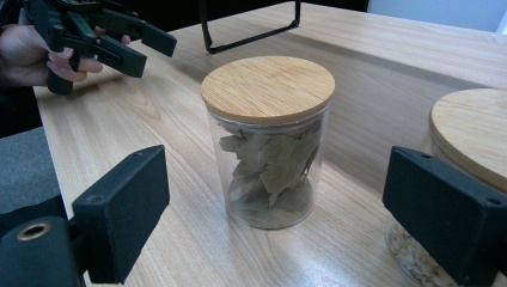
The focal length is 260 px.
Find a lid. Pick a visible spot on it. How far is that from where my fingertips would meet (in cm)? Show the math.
Where the fingertips would meet: pixel (273, 163), depth ≈ 11.2 cm
Lid: pixel (269, 90), depth ≈ 12.6 cm
Forward = object depth - fingertip depth = 12.6 - 11.2 = 1.4 cm
Right of the fingertips ≈ -0.1 cm
Down from the fingertips ≈ -3.4 cm
Straight-line distance = √(forward² + right² + down²) = √(1.4² + (-0.1)² + (-3.4)²) = 3.7 cm
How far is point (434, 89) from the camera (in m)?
0.281
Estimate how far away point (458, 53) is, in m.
0.352
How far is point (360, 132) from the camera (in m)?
0.232
